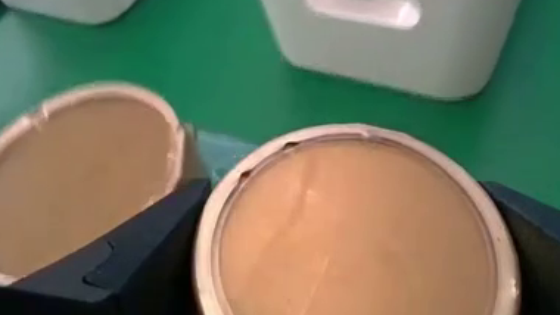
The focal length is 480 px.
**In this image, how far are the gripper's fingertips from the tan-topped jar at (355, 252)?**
2.5 centimetres

